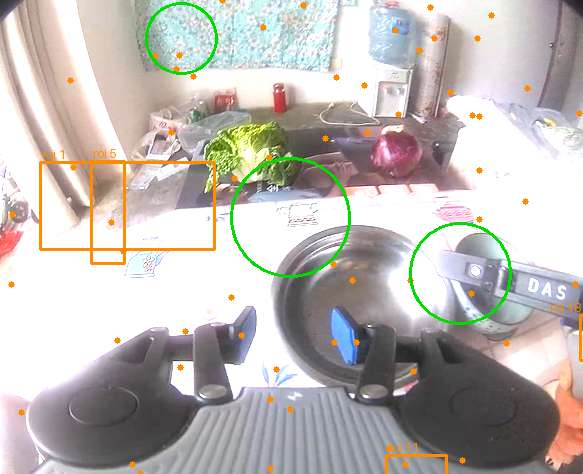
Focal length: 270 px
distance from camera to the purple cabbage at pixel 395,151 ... 43cm
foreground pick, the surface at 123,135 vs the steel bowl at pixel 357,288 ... the steel bowl at pixel 357,288
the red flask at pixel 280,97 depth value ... 157cm
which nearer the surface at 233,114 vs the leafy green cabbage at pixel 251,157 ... the leafy green cabbage at pixel 251,157
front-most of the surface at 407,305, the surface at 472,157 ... the surface at 407,305
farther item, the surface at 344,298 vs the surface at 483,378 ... the surface at 344,298
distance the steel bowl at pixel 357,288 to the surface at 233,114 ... 150cm
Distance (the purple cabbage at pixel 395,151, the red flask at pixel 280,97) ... 142cm
